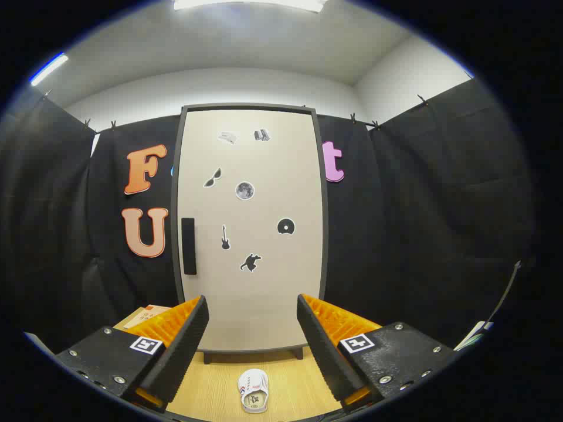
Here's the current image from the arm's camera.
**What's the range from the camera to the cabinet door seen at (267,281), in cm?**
43.6

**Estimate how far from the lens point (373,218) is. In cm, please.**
115.8

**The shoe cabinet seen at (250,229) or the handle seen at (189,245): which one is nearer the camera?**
handle

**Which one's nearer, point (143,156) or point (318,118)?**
point (143,156)

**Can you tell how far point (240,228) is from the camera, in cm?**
43.1

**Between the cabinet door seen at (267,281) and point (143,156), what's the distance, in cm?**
104.1

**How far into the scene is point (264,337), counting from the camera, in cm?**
41.5

